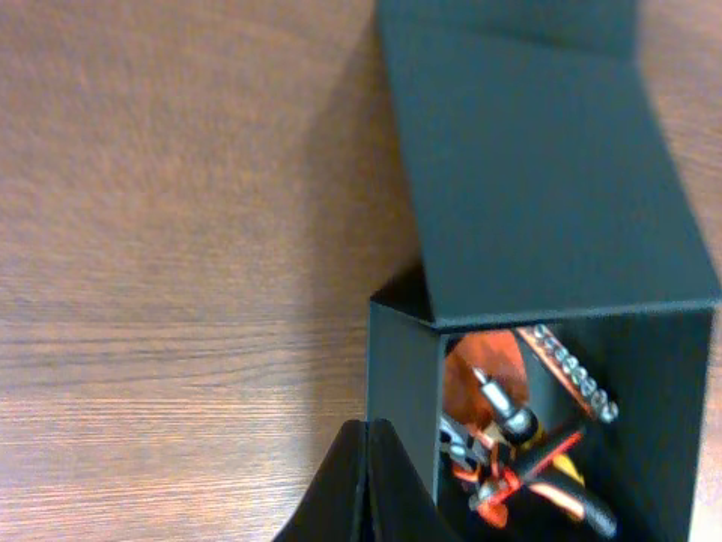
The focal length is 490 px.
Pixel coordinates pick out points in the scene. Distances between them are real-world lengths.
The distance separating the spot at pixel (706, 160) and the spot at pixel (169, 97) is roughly 40 cm.
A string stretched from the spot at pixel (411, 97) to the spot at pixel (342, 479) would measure 23 cm.
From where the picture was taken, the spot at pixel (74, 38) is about 23 cm away.
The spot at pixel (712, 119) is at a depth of 38 cm.
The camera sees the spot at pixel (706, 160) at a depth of 38 cm.
